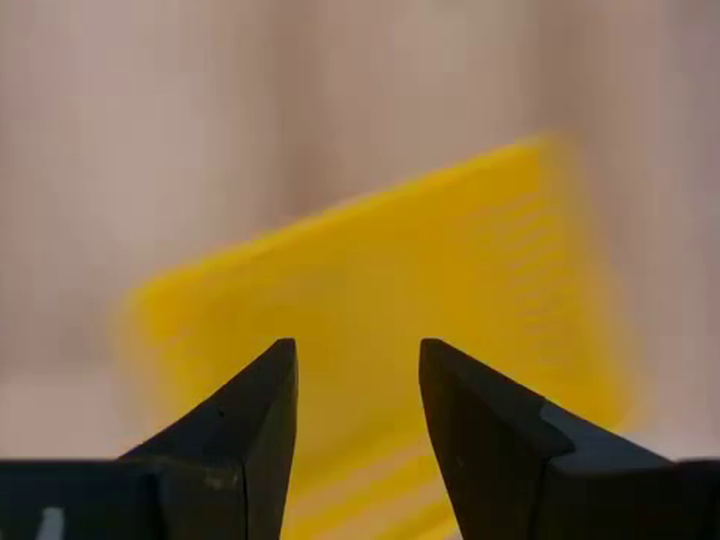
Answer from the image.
### what depth is the yellow basket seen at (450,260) at
Roughly is fine.
Relative to the camera, the yellow basket sits at a depth of 9 inches.

### Check: the yellow basket lies to the left of the end effector? (yes/no)
no

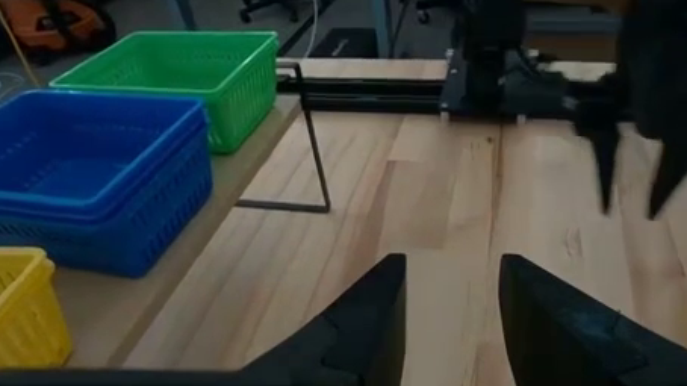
### what depth is the blue basket seen at (59,153) at
Roughly is fine.
Relative to the camera, the blue basket seen at (59,153) sits at a depth of 14 inches.

### Check: the blue basket seen at (59,153) lies to the left of the end effector? (yes/no)
yes

